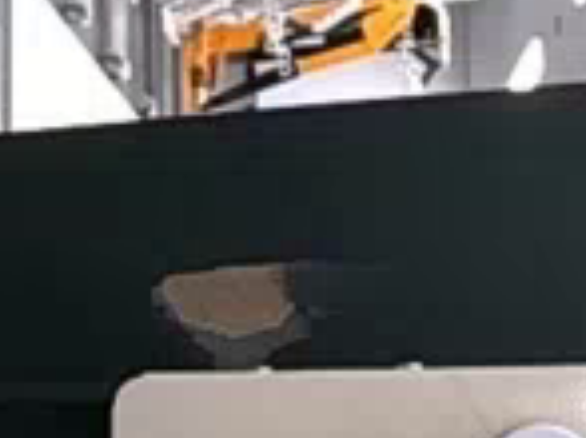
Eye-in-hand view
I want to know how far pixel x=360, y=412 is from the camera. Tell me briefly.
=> Around 26.3 centimetres.
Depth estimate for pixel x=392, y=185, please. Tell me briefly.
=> Close to 32.0 centimetres.
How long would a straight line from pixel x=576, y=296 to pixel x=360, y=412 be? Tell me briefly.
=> I get 9.3 centimetres.
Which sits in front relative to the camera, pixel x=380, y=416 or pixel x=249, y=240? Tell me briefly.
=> Going with pixel x=380, y=416.
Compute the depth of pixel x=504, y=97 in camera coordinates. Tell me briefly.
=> Roughly 32.4 centimetres.
